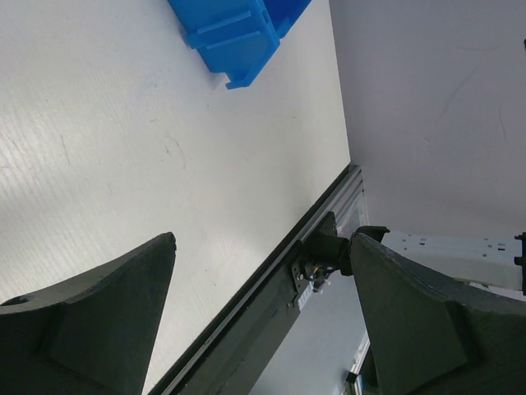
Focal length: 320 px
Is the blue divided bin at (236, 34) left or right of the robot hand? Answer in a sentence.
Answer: Compared with the jaws, the blue divided bin is off to the left.
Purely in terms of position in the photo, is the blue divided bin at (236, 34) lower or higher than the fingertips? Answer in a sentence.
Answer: The blue divided bin at (236, 34) is higher in the photo.
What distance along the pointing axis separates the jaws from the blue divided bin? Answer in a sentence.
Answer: Counting only the direction the gripper points, the blue divided bin is ahead of the jaw tips by 25.9 centimetres.
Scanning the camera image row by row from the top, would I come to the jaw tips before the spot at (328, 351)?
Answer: Yes.
